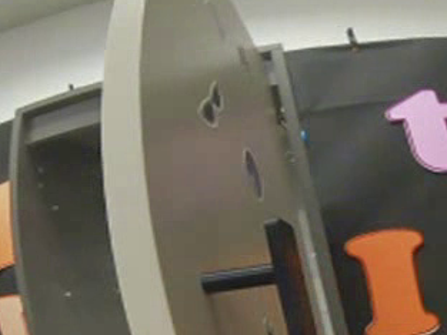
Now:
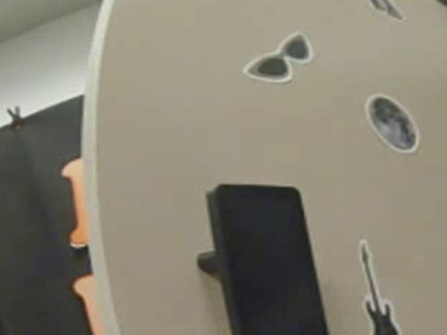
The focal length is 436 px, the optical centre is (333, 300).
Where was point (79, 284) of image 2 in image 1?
out of view
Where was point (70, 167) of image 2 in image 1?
out of view
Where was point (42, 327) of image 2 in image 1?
out of view
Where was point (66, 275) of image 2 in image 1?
out of view
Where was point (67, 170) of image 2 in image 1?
out of view
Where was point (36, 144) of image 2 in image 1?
out of view
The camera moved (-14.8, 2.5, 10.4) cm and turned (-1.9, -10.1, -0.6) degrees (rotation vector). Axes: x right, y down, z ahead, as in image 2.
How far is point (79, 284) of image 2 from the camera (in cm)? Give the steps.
Same point in image 1: out of view, so can't triangulate
Depth ≈ 94.2 cm
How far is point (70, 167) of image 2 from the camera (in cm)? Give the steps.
Same point in image 1: out of view, so can't triangulate
Depth ≈ 87.9 cm
